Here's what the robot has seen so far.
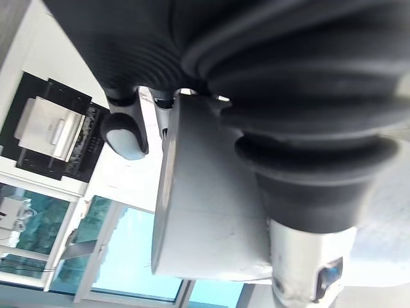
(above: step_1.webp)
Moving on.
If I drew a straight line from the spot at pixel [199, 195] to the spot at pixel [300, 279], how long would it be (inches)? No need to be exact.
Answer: 2 inches
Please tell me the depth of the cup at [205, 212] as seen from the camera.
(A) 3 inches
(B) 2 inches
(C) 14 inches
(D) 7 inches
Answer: (A)
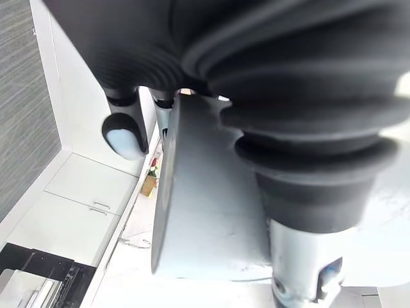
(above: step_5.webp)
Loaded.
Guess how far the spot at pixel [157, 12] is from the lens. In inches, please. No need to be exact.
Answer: 2 inches
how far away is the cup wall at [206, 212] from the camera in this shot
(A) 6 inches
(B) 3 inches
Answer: (B)
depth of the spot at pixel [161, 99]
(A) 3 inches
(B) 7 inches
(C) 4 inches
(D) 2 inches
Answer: (C)
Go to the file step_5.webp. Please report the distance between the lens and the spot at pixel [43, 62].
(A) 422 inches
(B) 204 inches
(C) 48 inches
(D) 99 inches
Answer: (C)
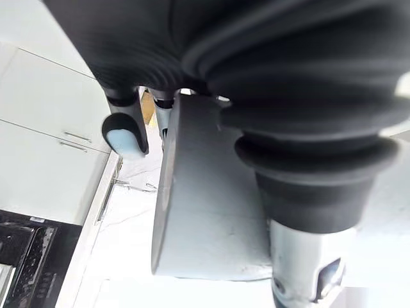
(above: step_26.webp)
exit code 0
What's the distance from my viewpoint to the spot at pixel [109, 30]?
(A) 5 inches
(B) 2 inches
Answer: (B)
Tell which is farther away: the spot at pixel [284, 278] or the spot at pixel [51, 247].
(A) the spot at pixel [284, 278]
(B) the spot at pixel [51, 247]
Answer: (B)
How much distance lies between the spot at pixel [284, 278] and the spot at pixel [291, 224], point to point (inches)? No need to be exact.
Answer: 1 inch
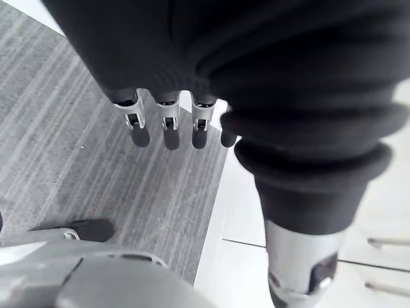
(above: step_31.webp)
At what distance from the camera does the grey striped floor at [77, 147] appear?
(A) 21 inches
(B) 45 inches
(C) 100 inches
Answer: (A)
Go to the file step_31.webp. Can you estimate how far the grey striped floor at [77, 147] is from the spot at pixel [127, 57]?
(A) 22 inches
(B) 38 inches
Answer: (A)
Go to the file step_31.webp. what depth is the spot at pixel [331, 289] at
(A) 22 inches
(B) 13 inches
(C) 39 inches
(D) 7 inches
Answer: (B)
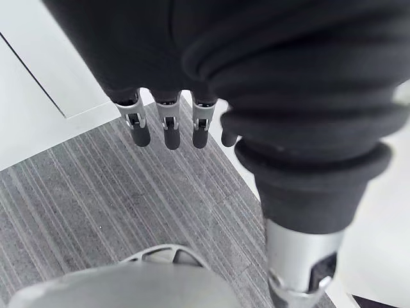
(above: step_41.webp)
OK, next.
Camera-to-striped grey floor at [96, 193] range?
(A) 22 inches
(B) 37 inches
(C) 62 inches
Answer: (A)
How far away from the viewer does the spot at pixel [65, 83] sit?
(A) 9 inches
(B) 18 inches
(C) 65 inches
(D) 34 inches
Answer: (B)
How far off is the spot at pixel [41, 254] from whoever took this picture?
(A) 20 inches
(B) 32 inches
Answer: (A)
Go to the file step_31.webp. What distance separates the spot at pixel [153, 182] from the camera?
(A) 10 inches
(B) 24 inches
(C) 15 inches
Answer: (B)
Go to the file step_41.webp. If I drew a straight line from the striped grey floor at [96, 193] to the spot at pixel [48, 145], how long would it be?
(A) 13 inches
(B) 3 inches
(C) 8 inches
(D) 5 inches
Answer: (C)
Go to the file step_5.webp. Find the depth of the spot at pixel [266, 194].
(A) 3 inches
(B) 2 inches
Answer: (A)
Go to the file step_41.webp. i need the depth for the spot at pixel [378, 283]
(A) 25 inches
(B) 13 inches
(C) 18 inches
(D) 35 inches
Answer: (C)
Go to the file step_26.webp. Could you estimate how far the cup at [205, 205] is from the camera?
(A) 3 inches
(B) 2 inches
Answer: (A)
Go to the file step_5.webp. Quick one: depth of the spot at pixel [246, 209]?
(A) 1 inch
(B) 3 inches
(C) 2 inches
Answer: (B)
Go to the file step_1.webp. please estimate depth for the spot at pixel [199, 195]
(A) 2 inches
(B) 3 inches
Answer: (B)
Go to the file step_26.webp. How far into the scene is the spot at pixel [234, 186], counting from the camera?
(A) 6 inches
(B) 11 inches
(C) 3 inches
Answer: (C)
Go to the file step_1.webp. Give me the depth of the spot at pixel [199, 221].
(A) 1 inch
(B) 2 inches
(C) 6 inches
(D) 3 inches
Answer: (D)
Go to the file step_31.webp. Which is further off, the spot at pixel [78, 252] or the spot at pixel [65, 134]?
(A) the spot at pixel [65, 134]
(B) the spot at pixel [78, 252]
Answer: (A)
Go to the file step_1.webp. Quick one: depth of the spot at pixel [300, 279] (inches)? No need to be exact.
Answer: 3 inches
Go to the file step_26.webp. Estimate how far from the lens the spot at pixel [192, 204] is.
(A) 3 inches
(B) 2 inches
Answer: (A)
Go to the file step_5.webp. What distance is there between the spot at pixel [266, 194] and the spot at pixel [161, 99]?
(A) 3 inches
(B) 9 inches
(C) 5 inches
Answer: (A)
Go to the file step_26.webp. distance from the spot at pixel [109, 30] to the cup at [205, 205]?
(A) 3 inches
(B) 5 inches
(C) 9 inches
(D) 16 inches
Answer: (A)
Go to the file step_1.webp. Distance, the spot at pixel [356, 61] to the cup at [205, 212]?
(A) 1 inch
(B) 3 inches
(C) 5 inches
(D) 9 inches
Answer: (B)
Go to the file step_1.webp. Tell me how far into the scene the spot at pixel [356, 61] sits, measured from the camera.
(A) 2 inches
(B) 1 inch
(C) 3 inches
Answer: (A)
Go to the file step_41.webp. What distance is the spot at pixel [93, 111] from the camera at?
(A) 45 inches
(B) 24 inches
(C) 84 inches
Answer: (B)
